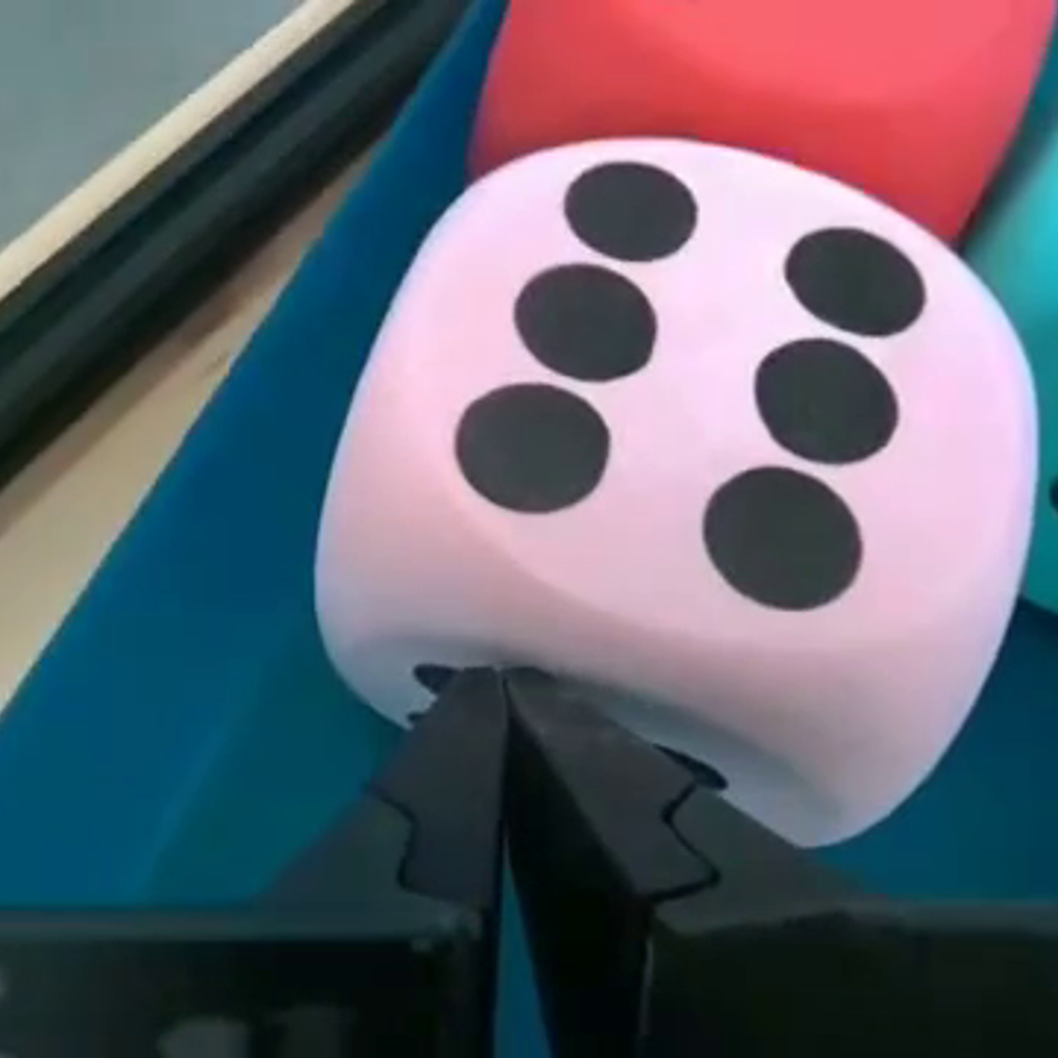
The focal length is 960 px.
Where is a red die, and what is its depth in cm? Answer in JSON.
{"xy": [871, 89], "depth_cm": 13.1}
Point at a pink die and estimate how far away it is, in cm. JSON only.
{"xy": [689, 465], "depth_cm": 10.2}
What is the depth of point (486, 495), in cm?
10.0
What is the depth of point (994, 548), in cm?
10.1
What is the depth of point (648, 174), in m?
0.117
